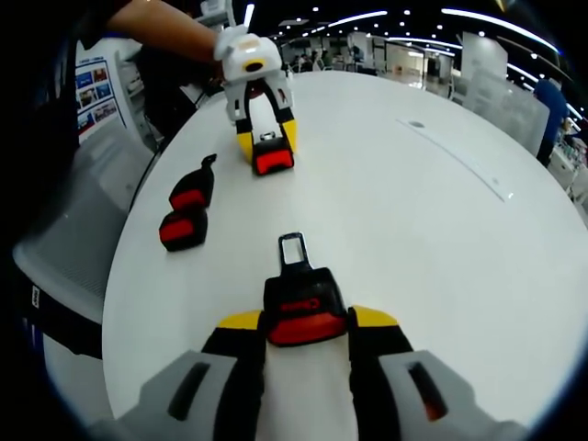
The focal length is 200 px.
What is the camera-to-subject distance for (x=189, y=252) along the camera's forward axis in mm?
177

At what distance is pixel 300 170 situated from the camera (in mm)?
243

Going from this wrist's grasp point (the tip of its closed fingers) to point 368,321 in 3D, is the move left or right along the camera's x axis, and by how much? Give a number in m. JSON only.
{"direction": "right", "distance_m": 0.030}

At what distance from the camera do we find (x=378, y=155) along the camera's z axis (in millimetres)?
251

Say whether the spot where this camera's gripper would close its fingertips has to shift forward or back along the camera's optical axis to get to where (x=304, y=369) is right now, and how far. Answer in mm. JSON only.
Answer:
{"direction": "back", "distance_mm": 24}

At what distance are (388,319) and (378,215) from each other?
116 millimetres

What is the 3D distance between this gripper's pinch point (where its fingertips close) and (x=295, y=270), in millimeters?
33

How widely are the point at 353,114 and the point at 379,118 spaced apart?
0.207 ft

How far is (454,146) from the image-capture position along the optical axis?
26.7 centimetres

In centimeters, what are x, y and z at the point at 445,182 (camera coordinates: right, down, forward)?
(19.1, -5.8, 20.2)

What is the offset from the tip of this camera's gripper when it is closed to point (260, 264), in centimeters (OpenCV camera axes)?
(-3.8, -2.9, 3.5)

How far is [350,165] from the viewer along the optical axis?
23.8 cm

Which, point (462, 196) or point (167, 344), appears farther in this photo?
point (462, 196)

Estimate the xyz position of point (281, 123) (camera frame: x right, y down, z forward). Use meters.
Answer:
(-0.027, -0.142, 0.243)

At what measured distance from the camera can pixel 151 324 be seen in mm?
125

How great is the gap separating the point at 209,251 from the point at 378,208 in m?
0.175

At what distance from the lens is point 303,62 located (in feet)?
13.445

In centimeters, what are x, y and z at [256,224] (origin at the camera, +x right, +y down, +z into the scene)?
(-4.4, -0.1, 19.0)

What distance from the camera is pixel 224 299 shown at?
5.57 inches

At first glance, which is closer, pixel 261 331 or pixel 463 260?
pixel 261 331

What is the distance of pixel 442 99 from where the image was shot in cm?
57.4

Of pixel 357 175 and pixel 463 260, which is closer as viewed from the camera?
pixel 463 260

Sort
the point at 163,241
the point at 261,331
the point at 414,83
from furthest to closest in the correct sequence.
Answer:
the point at 414,83 > the point at 163,241 > the point at 261,331

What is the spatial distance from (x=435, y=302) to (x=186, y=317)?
7.98 inches

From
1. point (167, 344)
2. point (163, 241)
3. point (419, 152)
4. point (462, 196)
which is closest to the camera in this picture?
point (167, 344)

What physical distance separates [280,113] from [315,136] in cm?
8.9

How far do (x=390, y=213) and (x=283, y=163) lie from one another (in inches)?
5.41
